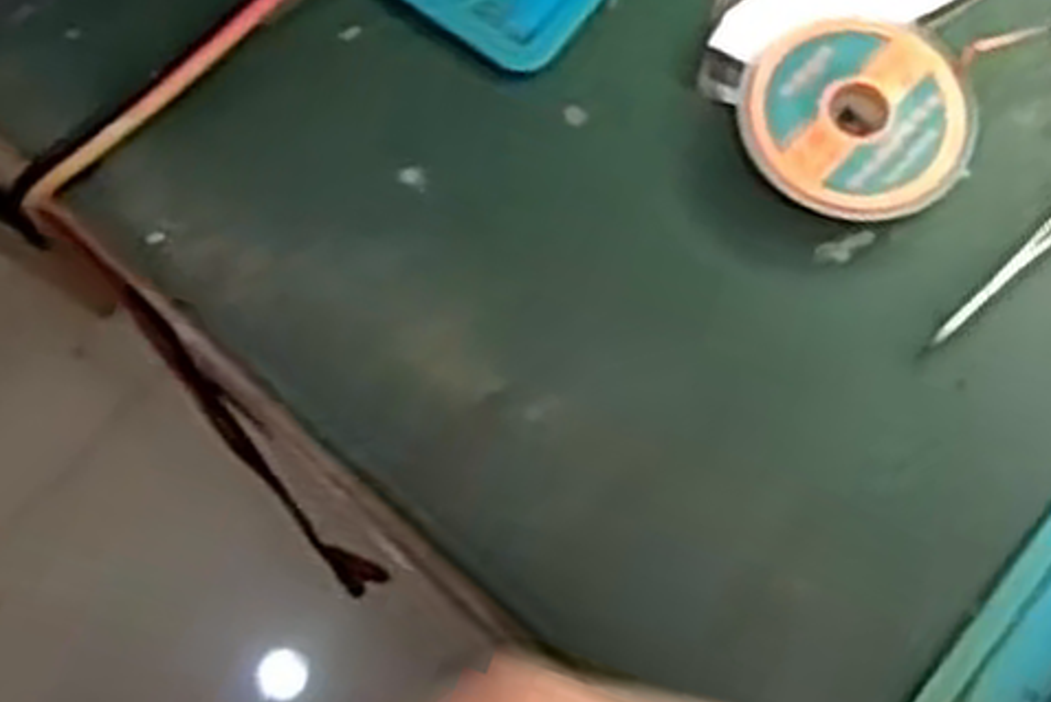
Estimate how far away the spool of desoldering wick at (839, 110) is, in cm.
34.5
